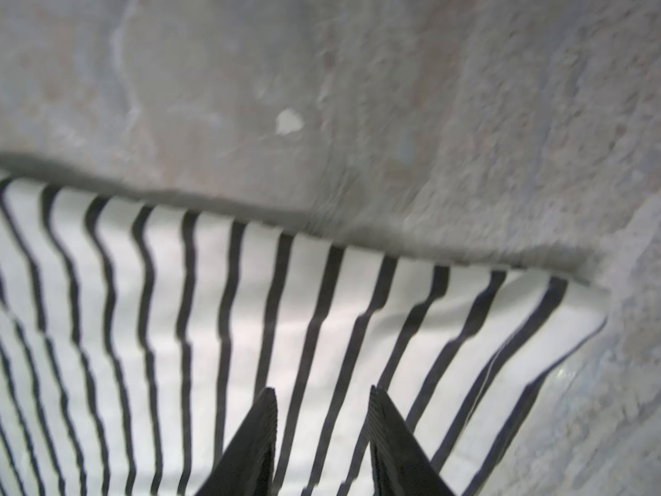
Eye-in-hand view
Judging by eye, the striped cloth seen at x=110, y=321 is 13.5cm from the camera.
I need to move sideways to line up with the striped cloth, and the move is 10.0cm to the left.
